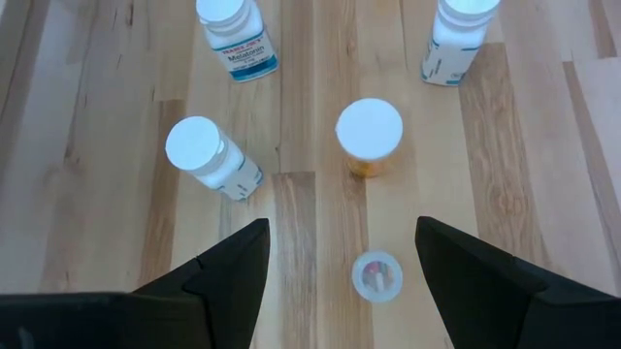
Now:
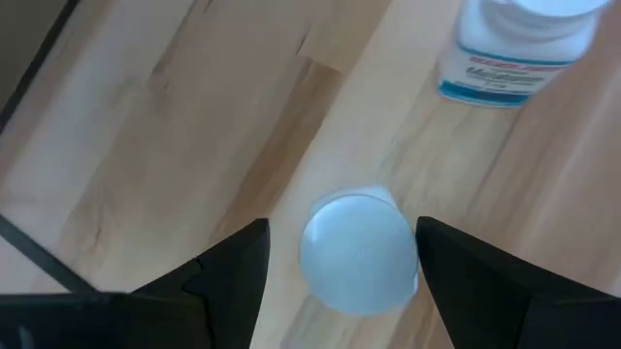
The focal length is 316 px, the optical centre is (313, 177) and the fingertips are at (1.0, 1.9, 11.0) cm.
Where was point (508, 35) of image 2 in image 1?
[224, 34]
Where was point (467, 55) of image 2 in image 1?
[220, 52]
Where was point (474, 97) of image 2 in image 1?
[251, 73]
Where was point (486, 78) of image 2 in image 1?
[241, 58]
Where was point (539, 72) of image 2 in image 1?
[255, 44]
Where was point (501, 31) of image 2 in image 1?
[220, 34]
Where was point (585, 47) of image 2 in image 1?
[260, 22]
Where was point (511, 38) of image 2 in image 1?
[227, 34]
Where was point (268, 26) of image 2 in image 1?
[128, 95]
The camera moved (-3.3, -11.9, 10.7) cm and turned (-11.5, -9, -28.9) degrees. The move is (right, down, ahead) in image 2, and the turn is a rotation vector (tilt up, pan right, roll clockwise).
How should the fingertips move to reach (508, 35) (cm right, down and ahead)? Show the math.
In image 1: (224, 34)
Lens distortion: small
Without the rotation = (224, 34) rotated by (11.5, 9, 28.9) degrees = (371, -63)
Shift in x = 371 - 508 = -137 px
Pixels from centre = 371 - 313 = 58 px
Depth = (focal length * move right - pixels from centre * move ahead) / shift = (316 * (-3.3) - 58 * 10.7) / (-137) = (-1042.8 - 620.6) / (-137) = -1663.4 / (-137) = 12.1 cm
Right of the camera ~ 7.6 cm
Down from the camera ~ -5.6 cm
From the fingertips = (right, down, depth) - fingertips = (7.6, -5.6, 12.1) - (1.0, 1.9, 11.0) = (6.6, -7.5, 1.1) cm
Between the fingers? no
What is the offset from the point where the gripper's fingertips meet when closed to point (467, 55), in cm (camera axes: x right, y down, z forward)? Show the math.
In image 1: (220, 52)
Lens distortion: small
Without the rotation = (220, 52) rotated by (11.5, 9, 28.9) degrees = (357, -44)
Shift in x = 357 - 467 = -110 px
Pixels from centre = 357 - 313 = 44 px
Depth = (focal length * move right - pixels from centre * move ahead) / shift = (316 * (-3.3) - 44 * 10.7) / (-110) = (-1042.8 - 470.8) / (-110) = -1513.6 / (-110) = 13.8 cm
Right of the camera ~ 6.8 cm
Down from the camera ~ -5.4 cm
From the fingertips = (right, down, depth) - fingertips = (6.8, -5.4, 13.8) - (1.0, 1.9, 11.0) = (5.8, -7.3, 2.8) cm
Between the fingers? no
